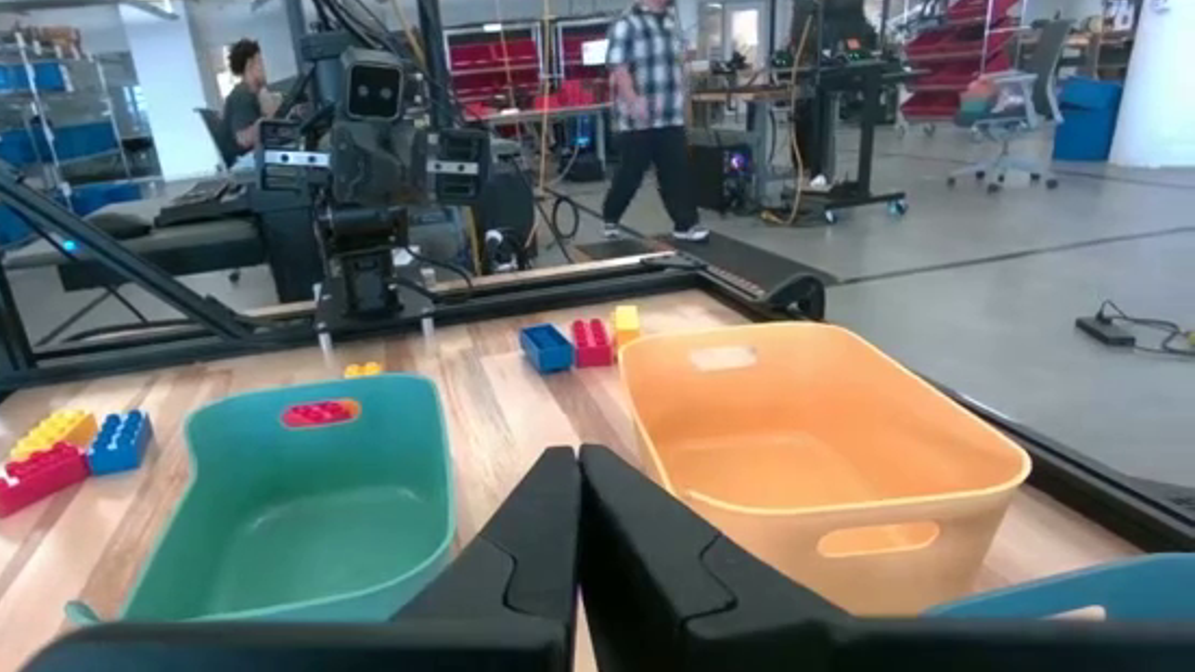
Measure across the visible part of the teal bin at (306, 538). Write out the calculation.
True size ≈ 14.7 cm
Opposite edges: (183, 498), (452, 498)
Apparent size = 452 - 183 = 269 px
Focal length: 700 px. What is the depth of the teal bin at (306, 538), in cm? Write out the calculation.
Distance = focal length * true size / apparent size = 700 * 14.7 / 269 = 38.3 cm
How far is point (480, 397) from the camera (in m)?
0.580
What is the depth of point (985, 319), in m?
2.788
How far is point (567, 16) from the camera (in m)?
4.612
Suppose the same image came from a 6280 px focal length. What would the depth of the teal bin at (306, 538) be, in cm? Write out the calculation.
Distance = focal length * true size / apparent size = 6280 * 14.7 / 269 = 343.2 cm
